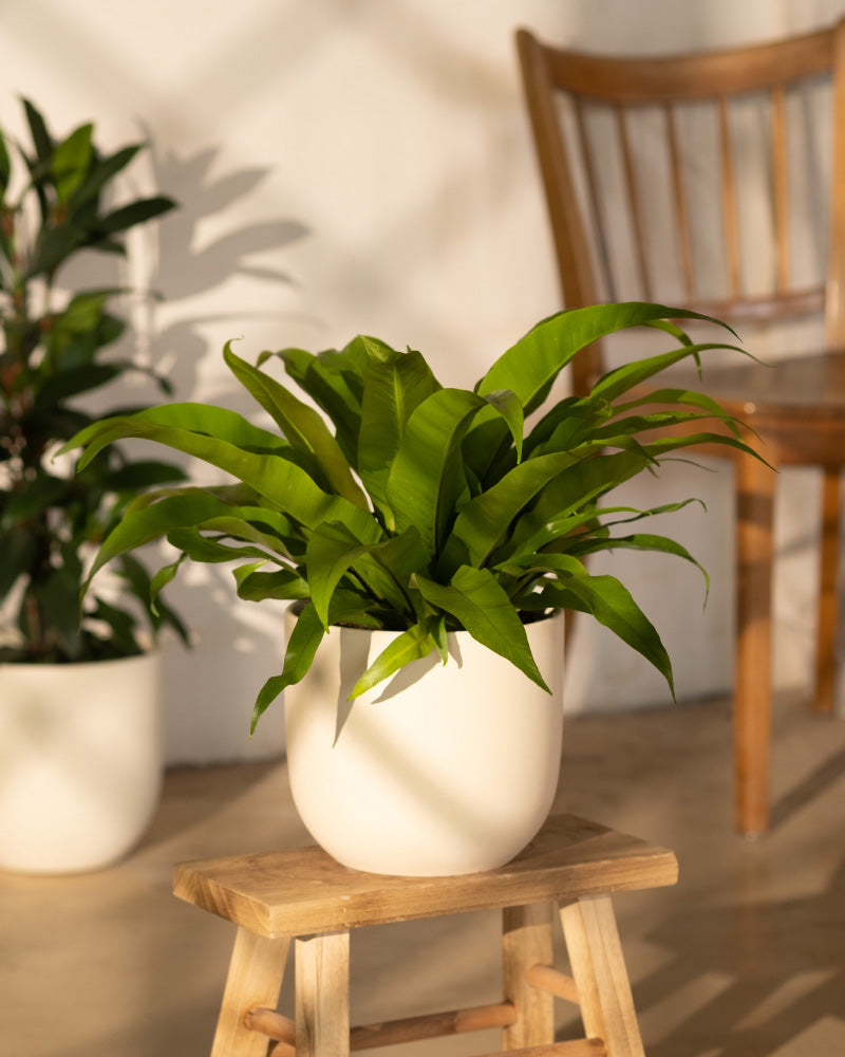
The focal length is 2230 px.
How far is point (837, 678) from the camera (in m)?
3.152
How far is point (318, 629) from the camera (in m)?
1.436
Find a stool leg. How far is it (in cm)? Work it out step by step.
Position in the image: (514, 968)
Endpoints: (525, 906), (529, 1045)
Size in pixels = √((529 − 525)² + (1045 − 906)²) = 139 px
Physical size ≈ 10.7 cm
Distance = focal length × physical size ÷ size in pixels = 2230 × 10.7 ÷ 139 = 171.7 cm
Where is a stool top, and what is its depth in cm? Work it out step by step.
Position in the image: (385, 900)
Endpoints: (177, 895), (676, 861)
Size in pixels = √((676 − 177)² + (895 − 861)²) = 500 px
Physical size ≈ 33.4 cm
Distance = focal length × physical size ÷ size in pixels = 2230 × 33.4 ÷ 500 = 149.0 cm
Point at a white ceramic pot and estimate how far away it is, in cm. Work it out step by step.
Position in the image: (427, 755)
Endpoints: (289, 774), (560, 731)
Size in pixels = √((560 − 289)² + (774 − 731)²) = 274 px
Physical size ≈ 17.9 cm
Distance = focal length × physical size ÷ size in pixels = 2230 × 17.9 ÷ 274 = 145.7 cm
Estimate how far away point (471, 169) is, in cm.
297.3
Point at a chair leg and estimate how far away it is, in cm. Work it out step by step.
Position in the image: (753, 643)
Endpoints: (750, 833), (753, 459)
Size in pixels = √((753 − 750)² + (833 − 459)²) = 374 px
Physical size ≈ 41.6 cm
Distance = focal length × physical size ÷ size in pixels = 2230 × 41.6 ÷ 374 = 248.0 cm
